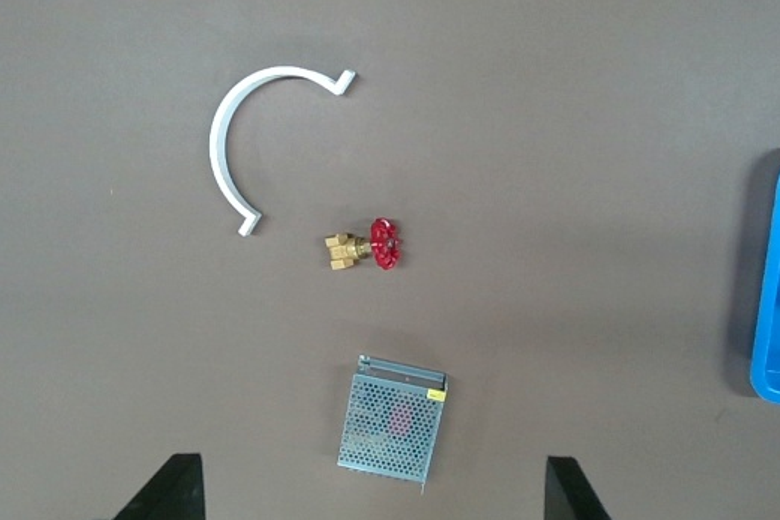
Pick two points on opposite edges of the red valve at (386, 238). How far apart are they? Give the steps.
Physical size: about 4.9 cm
Edges: (386, 219), (386, 268)
Size in pixels = 268 - 219 = 49 px
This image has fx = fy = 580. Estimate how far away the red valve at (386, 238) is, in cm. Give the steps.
Distance = focal length * physical size / size in pixels = 580 * 4.9 / 49 = 58.0 cm
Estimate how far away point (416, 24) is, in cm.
57.1
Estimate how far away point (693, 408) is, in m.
0.637
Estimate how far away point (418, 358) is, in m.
0.641
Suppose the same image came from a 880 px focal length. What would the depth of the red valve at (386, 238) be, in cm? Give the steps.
Distance = focal length * physical size / size in pixels = 880 * 4.9 / 49 = 88.0 cm
